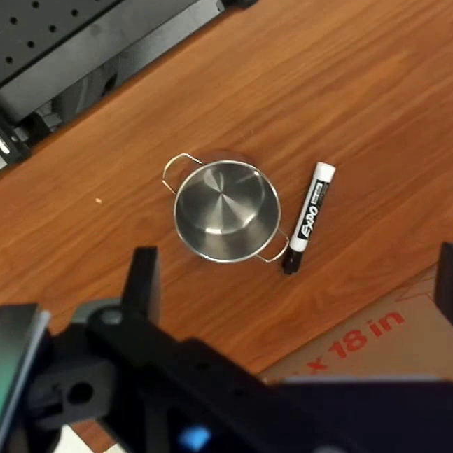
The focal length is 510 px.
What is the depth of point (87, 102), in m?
0.525
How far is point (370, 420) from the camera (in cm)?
8.6
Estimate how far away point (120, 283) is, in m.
0.541
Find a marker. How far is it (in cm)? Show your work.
Location: (325, 170)
Opposite edges: (288, 274), (327, 163)
Apparent span = sqrt((327 - 288)^2 + (274 - 163)^2) = 118 px
Actual span: about 12.3 cm
Depth = focal length * actual span / apparent span = 510 * 12.3 / 118 = 53.2 cm
